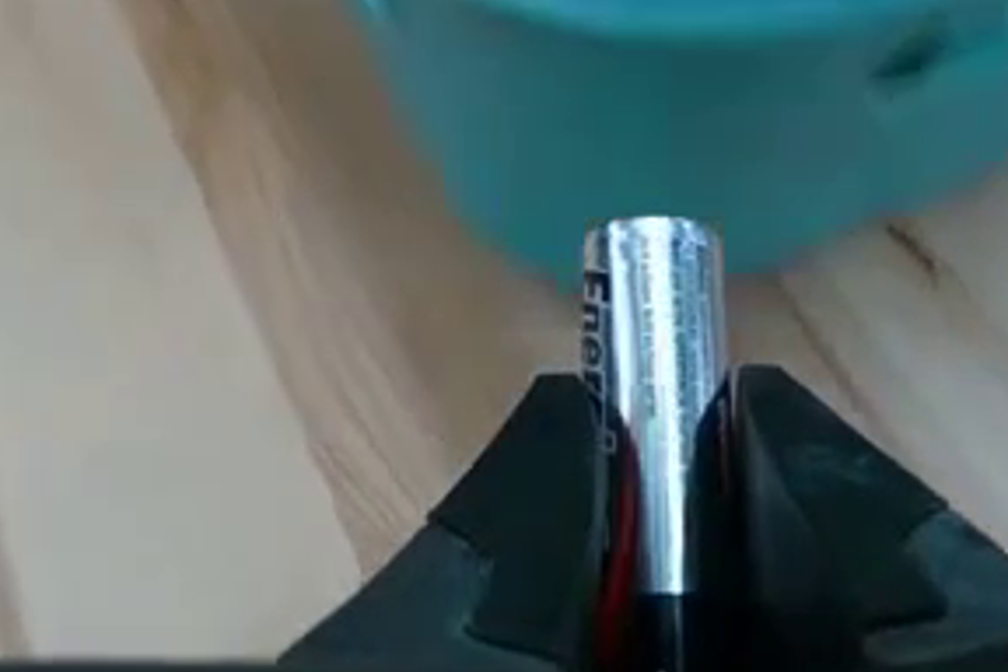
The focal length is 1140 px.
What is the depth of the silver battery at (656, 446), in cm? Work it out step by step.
True size ~ 3.5 cm
Edge pixels: (656, 218), (656, 593)
Size in the image = 593 - 218 = 375 px
Distance = focal length * true size / size in the image = 1140 * 3.5 / 375 = 10.6 cm
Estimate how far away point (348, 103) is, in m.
0.20
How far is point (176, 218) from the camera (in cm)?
18.7
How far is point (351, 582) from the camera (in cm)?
15.6
